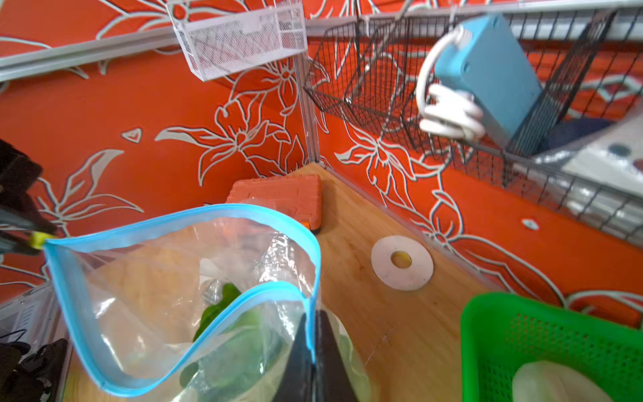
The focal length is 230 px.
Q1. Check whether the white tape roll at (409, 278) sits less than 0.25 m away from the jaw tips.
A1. no

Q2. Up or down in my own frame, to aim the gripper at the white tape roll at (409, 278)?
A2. down

